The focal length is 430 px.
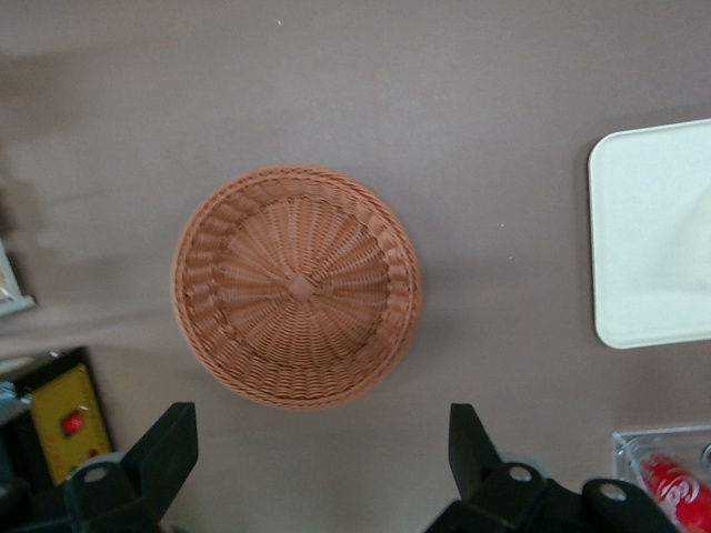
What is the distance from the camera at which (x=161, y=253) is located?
557 mm

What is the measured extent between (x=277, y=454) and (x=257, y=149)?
0.414m

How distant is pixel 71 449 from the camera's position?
53.1cm

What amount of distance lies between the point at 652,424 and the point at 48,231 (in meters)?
0.835

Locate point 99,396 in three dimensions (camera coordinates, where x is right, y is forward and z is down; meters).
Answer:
(-0.363, 0.599, 0.175)

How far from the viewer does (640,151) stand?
19.87 inches

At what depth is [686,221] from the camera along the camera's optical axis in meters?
0.517

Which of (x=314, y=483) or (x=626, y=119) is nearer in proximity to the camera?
(x=626, y=119)

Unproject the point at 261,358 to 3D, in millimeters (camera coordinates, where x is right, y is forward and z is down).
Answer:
(-126, 559, 111)

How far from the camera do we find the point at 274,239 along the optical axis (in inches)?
21.03

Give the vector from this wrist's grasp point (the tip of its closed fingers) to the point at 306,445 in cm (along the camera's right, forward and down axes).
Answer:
(-6.1, 43.4, 18.9)

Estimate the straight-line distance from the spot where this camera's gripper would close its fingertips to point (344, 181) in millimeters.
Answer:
349

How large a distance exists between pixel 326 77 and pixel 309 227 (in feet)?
0.585

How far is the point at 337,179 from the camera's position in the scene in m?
0.478

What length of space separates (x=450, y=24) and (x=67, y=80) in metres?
0.466

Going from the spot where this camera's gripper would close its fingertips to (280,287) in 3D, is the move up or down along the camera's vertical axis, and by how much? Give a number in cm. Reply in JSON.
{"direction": "up", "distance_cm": 3.4}

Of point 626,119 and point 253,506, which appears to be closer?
point 626,119

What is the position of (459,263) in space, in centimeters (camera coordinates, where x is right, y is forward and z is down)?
(12.6, 54.1, -1.1)

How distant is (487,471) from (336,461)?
53.6 cm

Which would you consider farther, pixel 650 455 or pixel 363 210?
pixel 650 455

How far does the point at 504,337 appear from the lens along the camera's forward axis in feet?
1.821

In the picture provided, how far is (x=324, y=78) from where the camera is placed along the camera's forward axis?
0.509 metres

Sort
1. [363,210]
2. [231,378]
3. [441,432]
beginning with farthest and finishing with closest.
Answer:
1. [441,432]
2. [231,378]
3. [363,210]

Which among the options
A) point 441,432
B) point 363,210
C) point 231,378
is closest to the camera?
point 363,210

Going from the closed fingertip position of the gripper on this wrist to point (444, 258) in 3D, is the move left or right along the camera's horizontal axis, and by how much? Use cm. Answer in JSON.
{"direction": "right", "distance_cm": 12.0}

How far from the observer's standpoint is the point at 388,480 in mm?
601

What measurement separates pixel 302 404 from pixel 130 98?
1.408 ft
